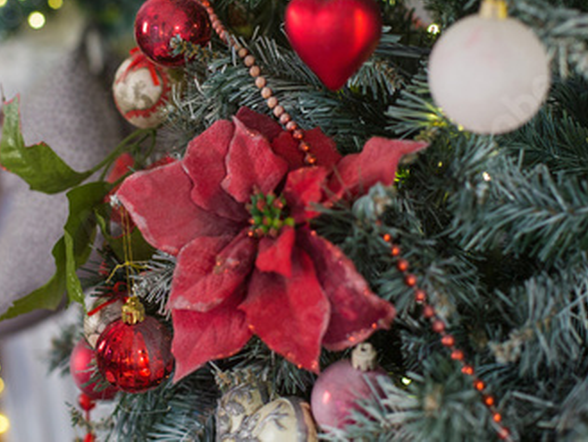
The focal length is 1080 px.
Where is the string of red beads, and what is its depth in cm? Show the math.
Position in the image: (445, 335)
Opposite edges: (379, 222), (510, 439)
Size in pixels = sqrt((510 - 379)**2 + (439 - 222)**2) = 253 px
Actual size ~ 15.4 cm
Depth = focal length * actual size / size in pixels = 1080 * 15.4 / 253 = 65.7 cm
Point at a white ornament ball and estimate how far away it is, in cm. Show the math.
Position in the image: (488, 74)
Opposite edges: (431, 54), (547, 93)
Size in pixels = sqrt((547 - 431)**2 + (93 - 54)**2) = 122 px
Actual size ~ 6.9 cm
Depth = focal length * actual size / size in pixels = 1080 * 6.9 / 122 = 61.1 cm
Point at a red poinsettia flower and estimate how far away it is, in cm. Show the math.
Position in the image: (261, 242)
Opposite edges: (215, 124), (315, 371)
Size in pixels = sqrt((315 - 215)**2 + (371 - 124)**2) = 266 px
Actual size ~ 17.1 cm
Depth = focal length * actual size / size in pixels = 1080 * 17.1 / 266 = 69.4 cm
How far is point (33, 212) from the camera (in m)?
1.02
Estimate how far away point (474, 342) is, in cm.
68.7
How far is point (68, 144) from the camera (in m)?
1.02
